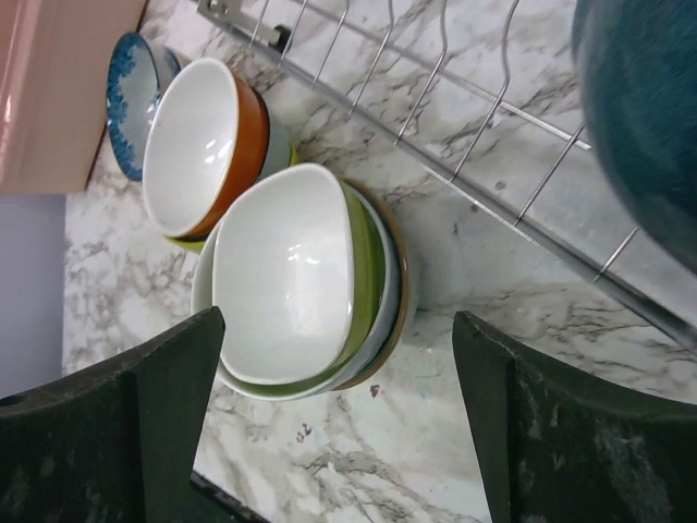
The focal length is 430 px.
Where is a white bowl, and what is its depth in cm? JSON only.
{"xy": [284, 244], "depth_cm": 25.3}
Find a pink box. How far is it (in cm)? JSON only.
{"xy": [57, 43], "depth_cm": 47.4}
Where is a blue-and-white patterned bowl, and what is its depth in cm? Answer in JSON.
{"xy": [132, 81], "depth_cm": 38.6}
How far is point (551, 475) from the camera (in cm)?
7.4
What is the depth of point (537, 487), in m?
0.080
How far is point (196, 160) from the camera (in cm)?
32.1
